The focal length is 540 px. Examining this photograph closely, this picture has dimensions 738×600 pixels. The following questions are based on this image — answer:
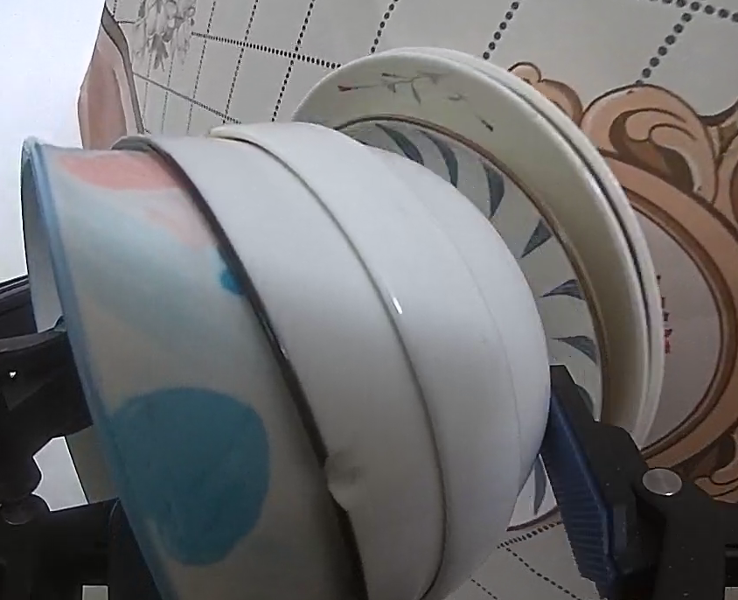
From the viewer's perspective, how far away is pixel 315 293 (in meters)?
0.067

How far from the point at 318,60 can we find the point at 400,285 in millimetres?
236

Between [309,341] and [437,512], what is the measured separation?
33mm

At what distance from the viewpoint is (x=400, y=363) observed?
0.229 ft

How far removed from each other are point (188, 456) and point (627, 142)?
0.547 feet

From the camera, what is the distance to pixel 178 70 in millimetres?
416

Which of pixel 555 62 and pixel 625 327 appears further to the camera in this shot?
pixel 555 62

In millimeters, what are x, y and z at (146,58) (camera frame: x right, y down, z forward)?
(-232, -237, 476)

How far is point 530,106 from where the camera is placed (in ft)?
0.464

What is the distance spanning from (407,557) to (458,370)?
2.8cm

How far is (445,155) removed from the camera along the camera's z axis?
0.613 feet

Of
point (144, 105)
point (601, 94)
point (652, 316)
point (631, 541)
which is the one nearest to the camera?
point (631, 541)

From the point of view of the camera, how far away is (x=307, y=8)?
264mm

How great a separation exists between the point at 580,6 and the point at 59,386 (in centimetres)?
18.7

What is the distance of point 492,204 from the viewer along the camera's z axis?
0.184 metres

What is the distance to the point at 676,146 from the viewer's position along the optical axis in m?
0.149

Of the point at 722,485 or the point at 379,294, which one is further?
the point at 722,485

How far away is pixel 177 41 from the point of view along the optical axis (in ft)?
1.334

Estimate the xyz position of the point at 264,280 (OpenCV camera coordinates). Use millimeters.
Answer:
(-12, -2, 64)

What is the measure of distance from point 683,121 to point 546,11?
6.4 cm

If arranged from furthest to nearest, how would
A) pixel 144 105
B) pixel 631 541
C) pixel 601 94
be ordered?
pixel 144 105 → pixel 601 94 → pixel 631 541

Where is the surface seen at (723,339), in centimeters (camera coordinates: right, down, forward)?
(12.1, 1.7, 15.6)
